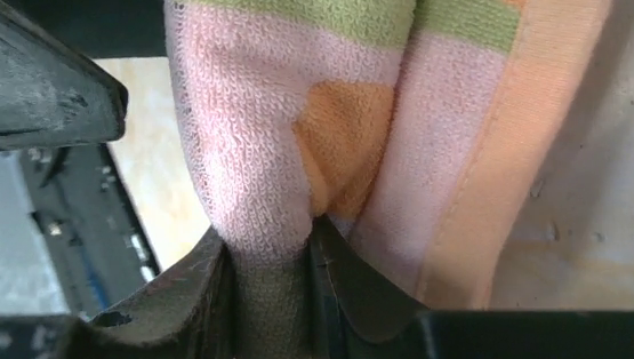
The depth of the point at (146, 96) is 231 millimeters.
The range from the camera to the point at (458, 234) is 116 millimeters.
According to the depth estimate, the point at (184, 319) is 71 millimeters from the camera.
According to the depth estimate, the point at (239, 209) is 109 millimeters from the camera.
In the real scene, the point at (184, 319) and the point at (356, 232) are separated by 67 millimeters, point to point.
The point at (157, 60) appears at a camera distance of 220 millimeters.
